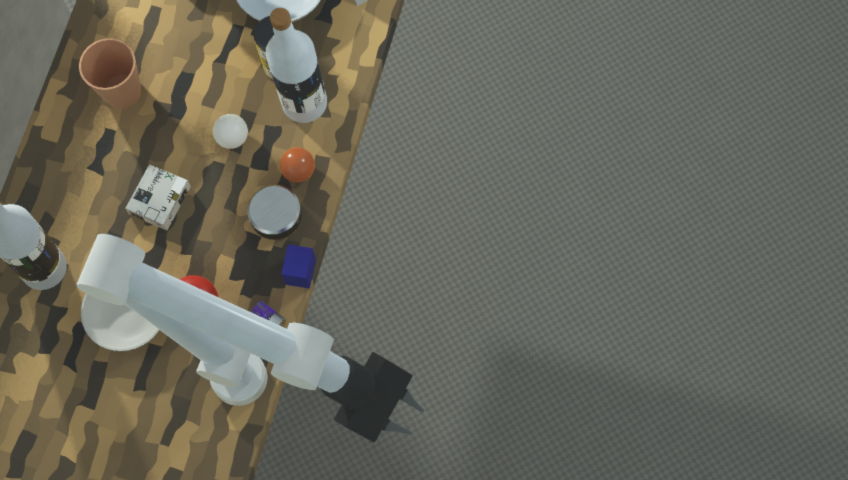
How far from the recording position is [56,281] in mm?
2425

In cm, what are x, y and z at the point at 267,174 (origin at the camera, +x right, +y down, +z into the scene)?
(-25.6, -10.7, 248.1)

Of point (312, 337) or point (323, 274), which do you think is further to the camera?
point (323, 274)

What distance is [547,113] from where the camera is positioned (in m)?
3.499

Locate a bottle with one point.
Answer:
[295,70]

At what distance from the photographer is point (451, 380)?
329.8 centimetres

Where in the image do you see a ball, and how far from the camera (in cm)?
(297,164), 242.5 cm

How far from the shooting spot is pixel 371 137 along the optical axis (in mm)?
3500

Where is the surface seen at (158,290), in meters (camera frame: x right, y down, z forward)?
(-0.343, 0.065, 1.956)

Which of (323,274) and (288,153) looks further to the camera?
(323,274)

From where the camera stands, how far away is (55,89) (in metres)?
2.551

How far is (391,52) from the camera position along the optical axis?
3571 millimetres

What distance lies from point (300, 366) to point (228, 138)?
0.568 metres

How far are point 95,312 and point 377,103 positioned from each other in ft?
4.186

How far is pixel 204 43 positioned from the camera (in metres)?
2.567

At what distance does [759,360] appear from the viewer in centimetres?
328.1

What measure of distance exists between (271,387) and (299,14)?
64.4cm

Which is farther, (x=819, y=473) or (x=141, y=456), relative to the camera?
(x=819, y=473)

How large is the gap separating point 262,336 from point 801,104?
6.153 feet
